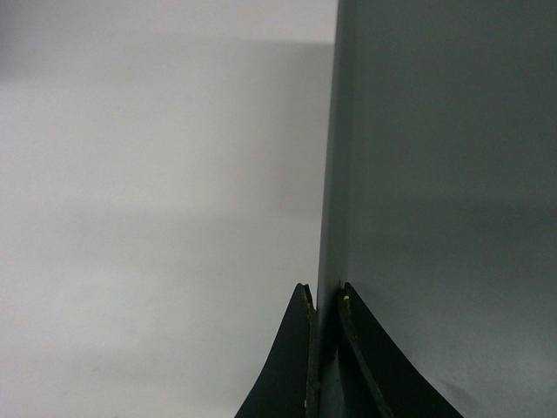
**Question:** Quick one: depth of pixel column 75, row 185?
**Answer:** 24.4 centimetres

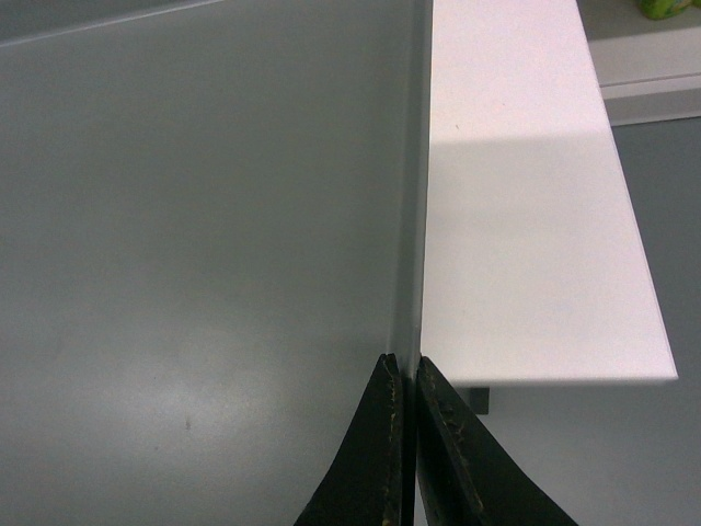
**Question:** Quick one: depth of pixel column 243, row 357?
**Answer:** 11.9 centimetres

